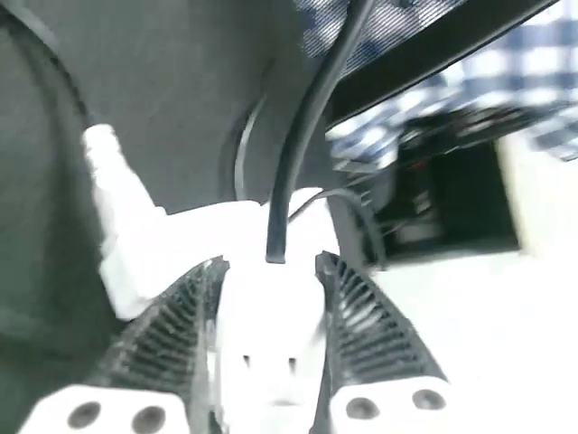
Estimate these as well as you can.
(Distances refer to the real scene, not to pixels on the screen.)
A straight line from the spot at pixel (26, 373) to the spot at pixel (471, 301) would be 132.8 cm long.
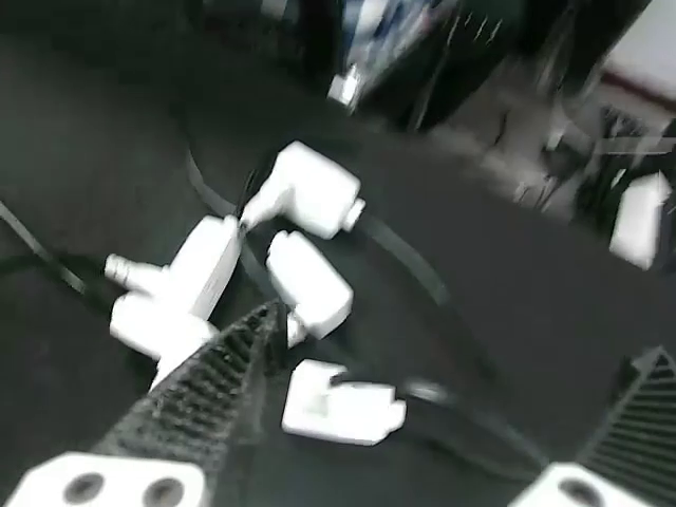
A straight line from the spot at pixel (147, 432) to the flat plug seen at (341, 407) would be 16.2 cm long.
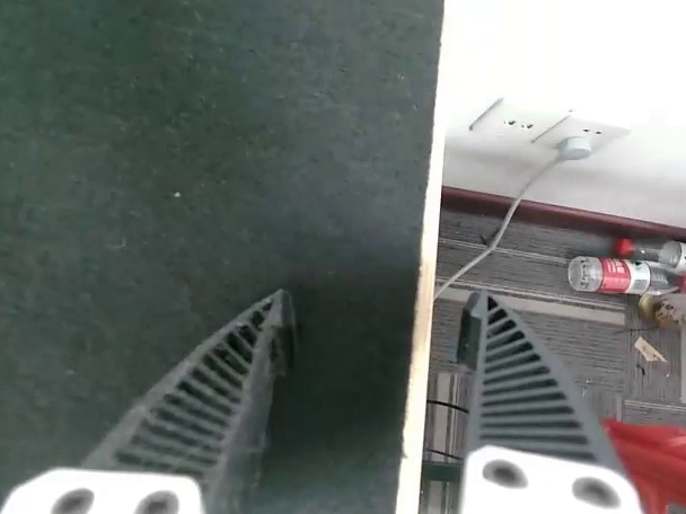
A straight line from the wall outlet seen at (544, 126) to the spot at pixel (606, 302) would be 61.0 cm long.
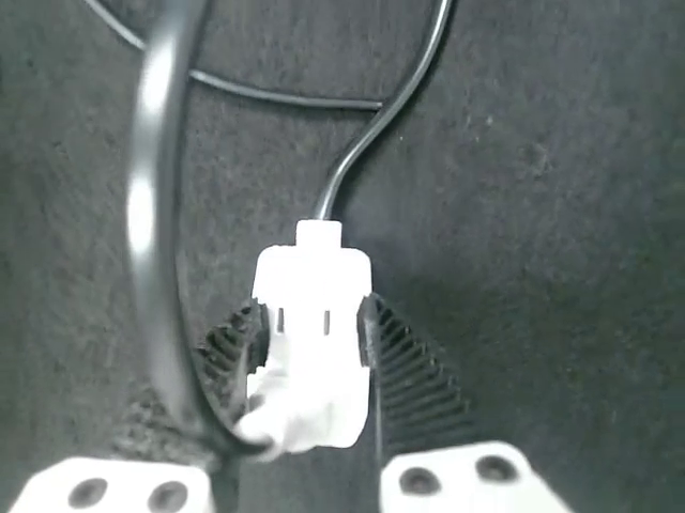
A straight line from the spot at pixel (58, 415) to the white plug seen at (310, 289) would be 9.3 cm long.
